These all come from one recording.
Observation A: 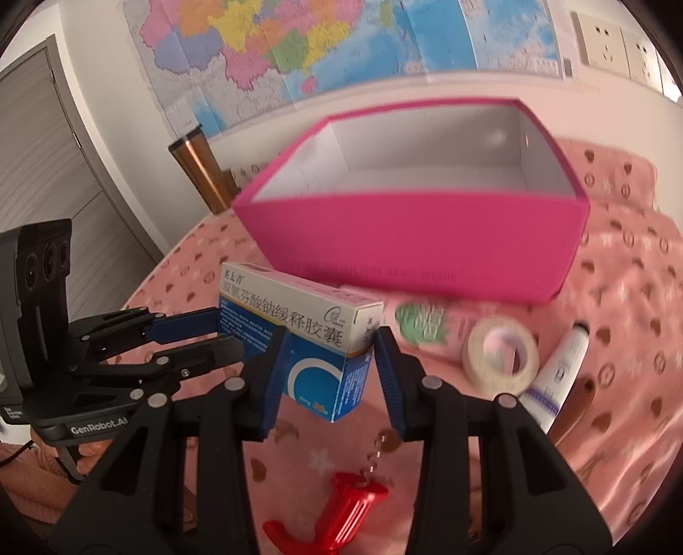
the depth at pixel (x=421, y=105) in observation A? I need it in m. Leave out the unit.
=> 0.292
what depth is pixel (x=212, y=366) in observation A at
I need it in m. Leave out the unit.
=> 0.123
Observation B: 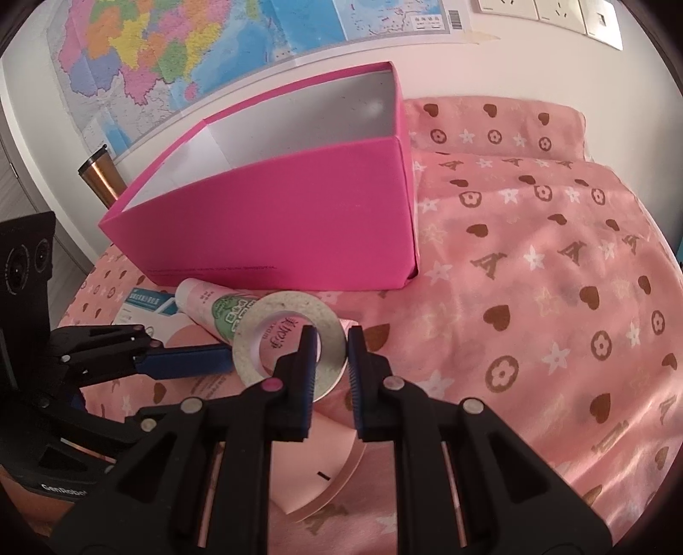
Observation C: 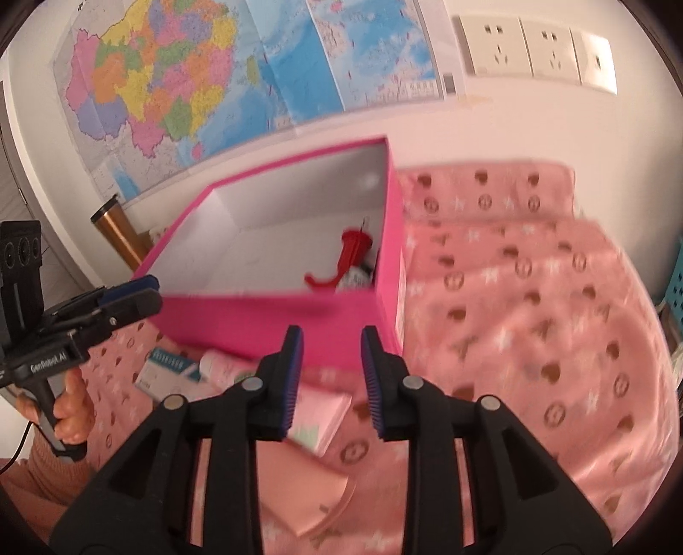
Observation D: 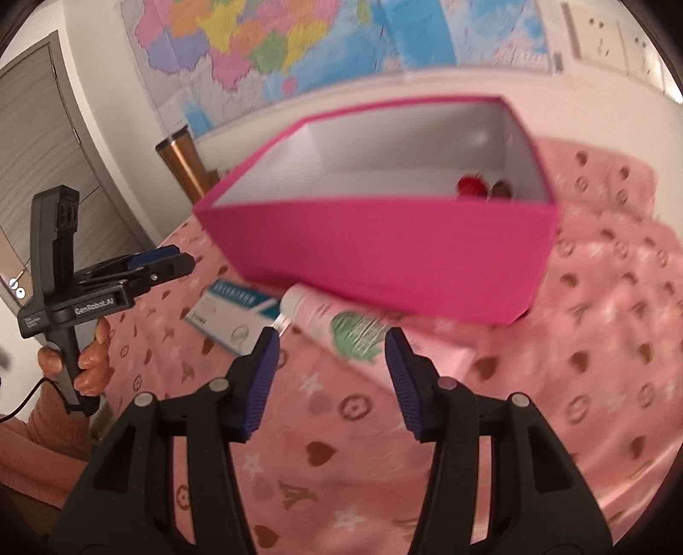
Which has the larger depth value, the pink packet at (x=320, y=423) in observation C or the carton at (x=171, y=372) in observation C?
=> carton
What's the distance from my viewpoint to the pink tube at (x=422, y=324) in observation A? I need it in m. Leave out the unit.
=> 0.175
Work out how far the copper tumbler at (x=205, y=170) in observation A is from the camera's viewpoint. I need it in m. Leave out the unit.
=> 0.473
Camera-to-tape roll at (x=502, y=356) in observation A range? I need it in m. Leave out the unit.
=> 0.146
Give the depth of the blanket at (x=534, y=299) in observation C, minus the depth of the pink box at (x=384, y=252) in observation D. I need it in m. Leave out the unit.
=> 0.027
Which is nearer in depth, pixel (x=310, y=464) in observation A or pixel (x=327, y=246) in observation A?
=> pixel (x=310, y=464) in observation A
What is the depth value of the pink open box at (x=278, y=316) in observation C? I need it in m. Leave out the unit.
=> 0.167
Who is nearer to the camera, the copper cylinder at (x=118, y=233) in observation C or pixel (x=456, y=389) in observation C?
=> pixel (x=456, y=389) in observation C
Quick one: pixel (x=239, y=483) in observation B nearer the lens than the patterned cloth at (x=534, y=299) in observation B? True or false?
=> True
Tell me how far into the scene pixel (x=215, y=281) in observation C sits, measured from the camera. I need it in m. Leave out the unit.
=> 0.368
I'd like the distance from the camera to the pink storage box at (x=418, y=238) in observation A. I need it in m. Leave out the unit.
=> 0.172
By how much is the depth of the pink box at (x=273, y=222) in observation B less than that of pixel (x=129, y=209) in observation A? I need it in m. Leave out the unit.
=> 0.946
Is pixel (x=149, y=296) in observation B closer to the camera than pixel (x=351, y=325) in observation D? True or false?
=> False
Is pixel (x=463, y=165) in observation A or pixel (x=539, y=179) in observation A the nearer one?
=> pixel (x=539, y=179) in observation A
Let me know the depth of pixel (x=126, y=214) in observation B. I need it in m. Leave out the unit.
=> 0.164
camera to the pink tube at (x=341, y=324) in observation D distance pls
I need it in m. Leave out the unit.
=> 0.180
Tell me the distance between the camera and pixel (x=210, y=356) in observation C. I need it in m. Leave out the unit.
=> 0.229
